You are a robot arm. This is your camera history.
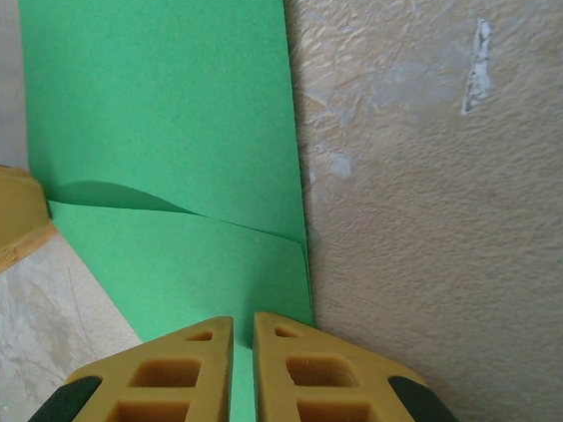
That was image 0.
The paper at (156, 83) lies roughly 6 cm from the fingertips.
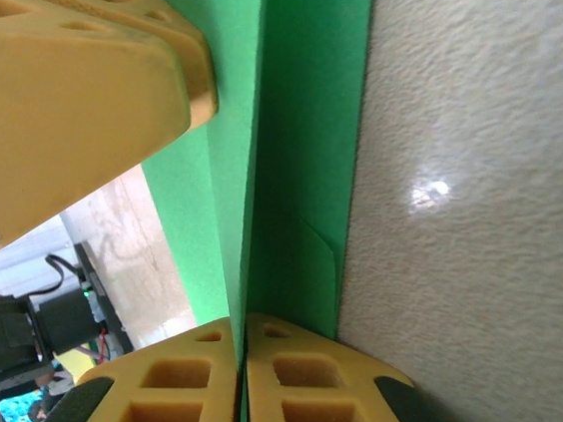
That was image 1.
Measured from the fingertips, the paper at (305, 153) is 5 cm away.
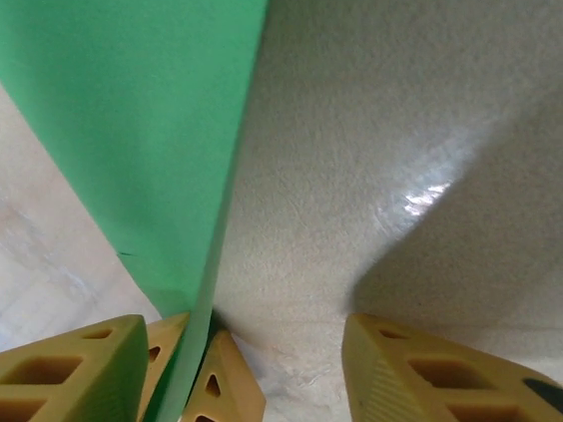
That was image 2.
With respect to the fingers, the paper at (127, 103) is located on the left.
